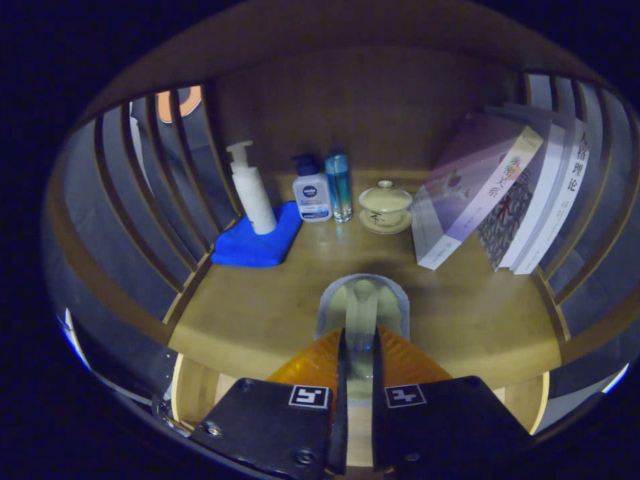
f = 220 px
Prompt: Work out how far point (511,177) is from point (396,346). Use metres.
Response: 0.207

Prompt: How far away does point (357,97) sit from the point where this was shot, in metres?
Response: 0.249

Prompt: How far is point (357,97) located from point (507,219), in metres?
Response: 0.284

Prompt: What's the camera's distance to point (390,161), in metres?
Response: 0.317

Prompt: How far away from the viewer does point (507,219) sit, in metres?
Response: 0.201

Prompt: Given point (511,177) and point (396,346), return the one closer to the camera.
Response: point (396,346)

Prompt: how far away is point (501,109) from the camera in this shot
Use metres.
Response: 0.157

